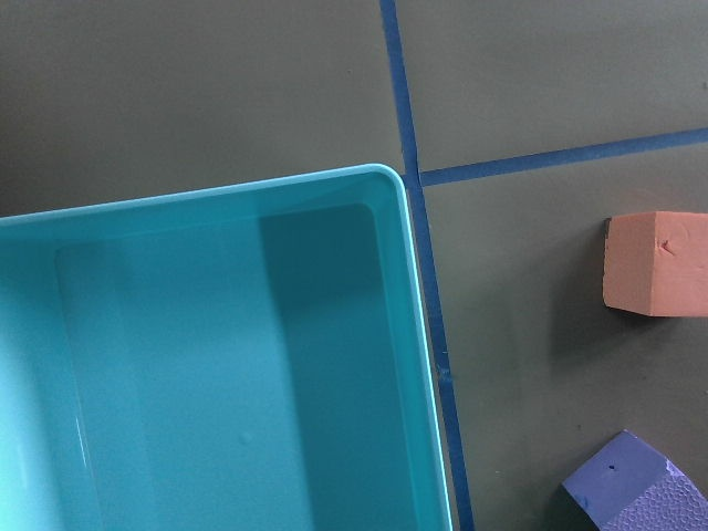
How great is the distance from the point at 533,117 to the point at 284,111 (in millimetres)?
169

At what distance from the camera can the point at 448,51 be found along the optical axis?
0.348 meters

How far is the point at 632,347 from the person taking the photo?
361 mm

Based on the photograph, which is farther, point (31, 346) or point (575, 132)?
point (575, 132)

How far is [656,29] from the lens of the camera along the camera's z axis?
1.143 feet

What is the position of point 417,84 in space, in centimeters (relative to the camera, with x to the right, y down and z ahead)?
(4.3, -12.5, 34.9)

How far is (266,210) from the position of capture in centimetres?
33.2

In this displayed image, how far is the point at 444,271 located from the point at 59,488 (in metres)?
0.295

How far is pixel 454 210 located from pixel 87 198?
25.0 centimetres

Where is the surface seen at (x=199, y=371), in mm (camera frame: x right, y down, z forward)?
(-107, 71, 357)

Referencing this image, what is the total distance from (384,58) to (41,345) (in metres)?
0.296

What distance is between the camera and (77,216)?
253mm

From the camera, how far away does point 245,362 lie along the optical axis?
357mm

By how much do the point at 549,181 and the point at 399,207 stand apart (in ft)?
0.503

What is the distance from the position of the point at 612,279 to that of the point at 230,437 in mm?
282

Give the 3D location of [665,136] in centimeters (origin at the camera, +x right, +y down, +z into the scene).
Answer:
(21.4, -9.1, 35.3)

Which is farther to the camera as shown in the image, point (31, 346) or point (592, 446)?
point (592, 446)

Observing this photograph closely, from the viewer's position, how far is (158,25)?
345 mm

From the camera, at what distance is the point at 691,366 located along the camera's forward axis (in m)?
0.362

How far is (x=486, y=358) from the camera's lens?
36.0 centimetres
